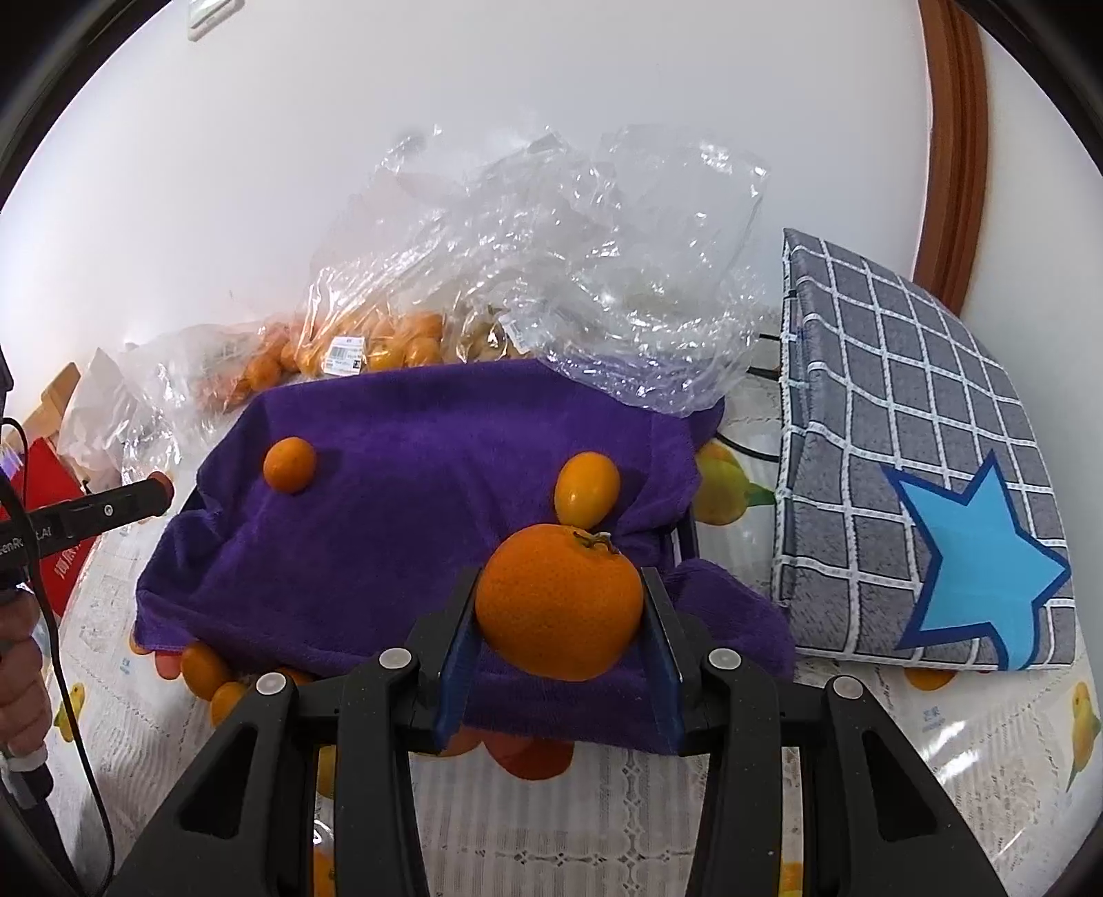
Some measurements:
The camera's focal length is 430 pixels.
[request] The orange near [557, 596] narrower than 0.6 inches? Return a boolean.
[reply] false
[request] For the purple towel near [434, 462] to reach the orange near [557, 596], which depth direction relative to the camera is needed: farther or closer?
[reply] closer
